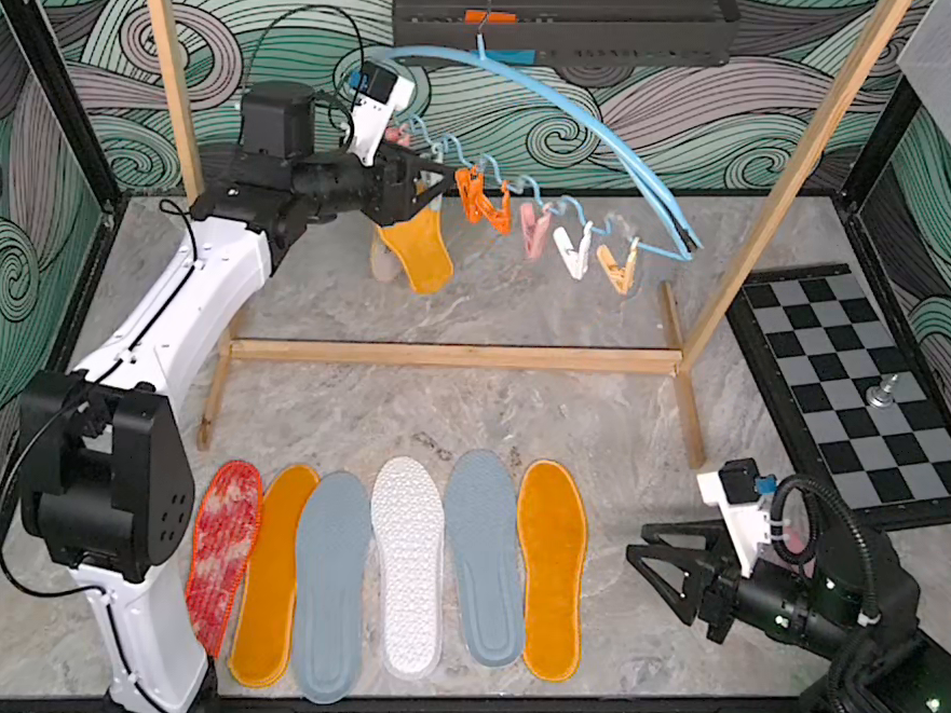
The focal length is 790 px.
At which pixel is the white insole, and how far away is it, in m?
(408, 517), 0.897 m
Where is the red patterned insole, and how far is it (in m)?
(228, 507), 0.906 m
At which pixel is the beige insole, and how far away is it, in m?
(385, 263), 0.995 m
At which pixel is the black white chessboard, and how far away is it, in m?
(864, 417), 0.941 m
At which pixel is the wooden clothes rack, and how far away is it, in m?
(684, 366), 1.004 m
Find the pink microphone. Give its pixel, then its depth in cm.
(791, 531), 66.8 cm
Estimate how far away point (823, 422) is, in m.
0.94
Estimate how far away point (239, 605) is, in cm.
83.9
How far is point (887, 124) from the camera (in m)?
1.15
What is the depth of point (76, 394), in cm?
49.1
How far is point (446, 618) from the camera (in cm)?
83.1
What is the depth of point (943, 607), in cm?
84.6
